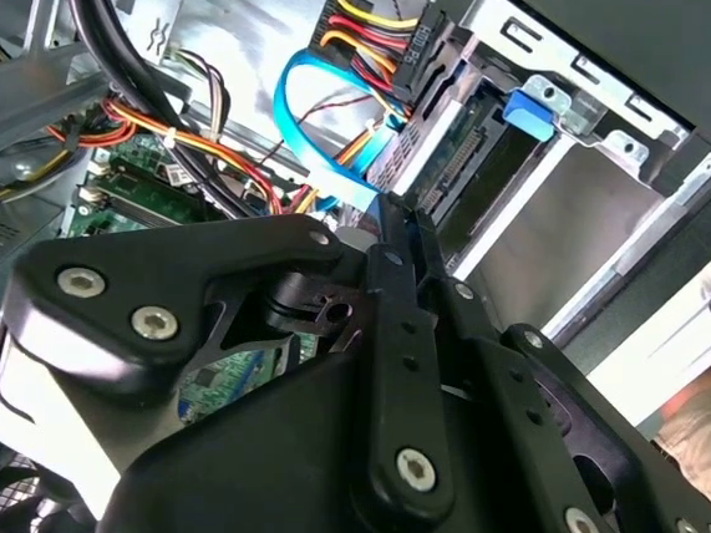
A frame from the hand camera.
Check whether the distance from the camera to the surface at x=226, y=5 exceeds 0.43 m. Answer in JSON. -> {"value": false}
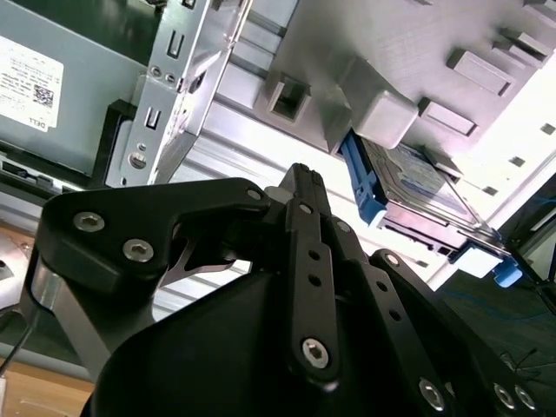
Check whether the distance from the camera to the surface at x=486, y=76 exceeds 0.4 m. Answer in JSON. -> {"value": false}
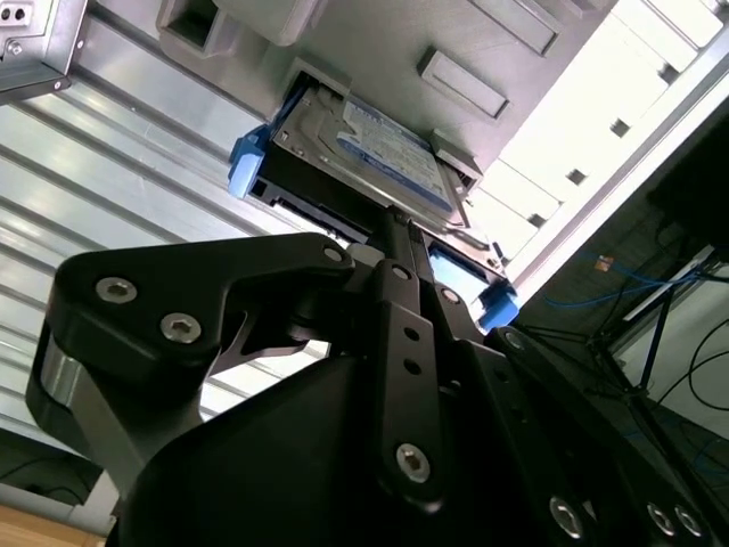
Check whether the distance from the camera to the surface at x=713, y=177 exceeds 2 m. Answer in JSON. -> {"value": false}
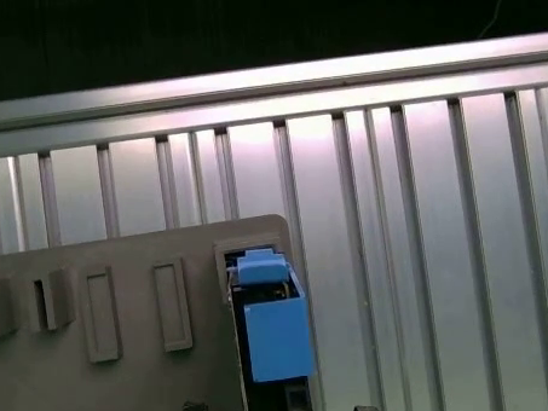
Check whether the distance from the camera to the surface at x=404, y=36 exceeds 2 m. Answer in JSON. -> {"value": false}
